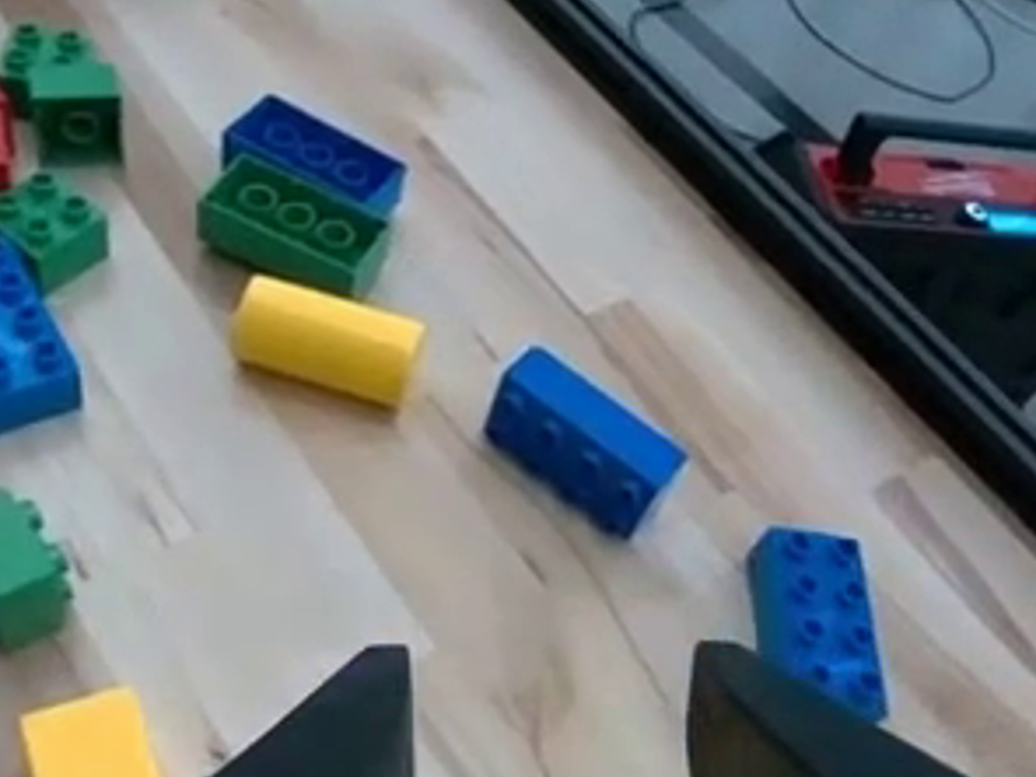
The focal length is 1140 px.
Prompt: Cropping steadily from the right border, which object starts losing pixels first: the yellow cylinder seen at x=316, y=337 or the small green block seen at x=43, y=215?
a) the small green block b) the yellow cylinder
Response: b

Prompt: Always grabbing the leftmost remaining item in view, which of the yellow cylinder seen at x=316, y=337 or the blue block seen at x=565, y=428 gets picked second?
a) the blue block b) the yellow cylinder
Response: a

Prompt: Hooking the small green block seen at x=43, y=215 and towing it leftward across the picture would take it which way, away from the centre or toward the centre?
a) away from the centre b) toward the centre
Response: a

